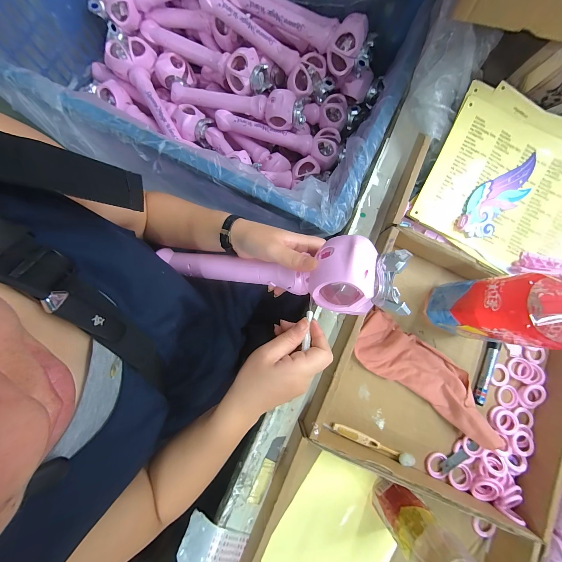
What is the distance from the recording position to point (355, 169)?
43.4 cm

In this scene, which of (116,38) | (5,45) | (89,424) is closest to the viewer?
(89,424)

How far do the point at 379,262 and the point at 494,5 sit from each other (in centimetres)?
37.2

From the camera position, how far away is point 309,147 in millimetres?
647

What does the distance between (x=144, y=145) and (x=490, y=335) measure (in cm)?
61.1

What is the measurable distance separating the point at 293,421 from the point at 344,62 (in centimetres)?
77.2

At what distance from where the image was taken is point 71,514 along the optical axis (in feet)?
0.580

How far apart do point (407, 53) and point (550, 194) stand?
0.368m

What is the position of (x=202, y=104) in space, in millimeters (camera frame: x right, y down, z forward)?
(-209, -472, 653)

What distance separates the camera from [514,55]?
1.331 ft

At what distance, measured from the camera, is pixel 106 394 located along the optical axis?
22.2 centimetres

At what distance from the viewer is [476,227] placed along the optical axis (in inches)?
16.05

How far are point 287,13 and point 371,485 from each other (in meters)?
0.967

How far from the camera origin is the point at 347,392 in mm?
401

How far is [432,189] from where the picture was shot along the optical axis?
15.91 inches

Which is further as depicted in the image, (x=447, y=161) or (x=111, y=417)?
(x=447, y=161)

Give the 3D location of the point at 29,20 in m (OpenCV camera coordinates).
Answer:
(-0.559, -0.580, 0.542)

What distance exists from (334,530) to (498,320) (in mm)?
383

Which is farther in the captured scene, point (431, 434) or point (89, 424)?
point (431, 434)

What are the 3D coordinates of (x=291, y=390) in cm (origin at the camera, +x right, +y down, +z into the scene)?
(1.1, 10.7, 23.9)

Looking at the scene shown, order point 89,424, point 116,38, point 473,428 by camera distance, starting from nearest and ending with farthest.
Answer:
point 89,424 → point 473,428 → point 116,38

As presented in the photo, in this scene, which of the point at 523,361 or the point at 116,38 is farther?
the point at 116,38

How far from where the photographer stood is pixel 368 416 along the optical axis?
0.397 m
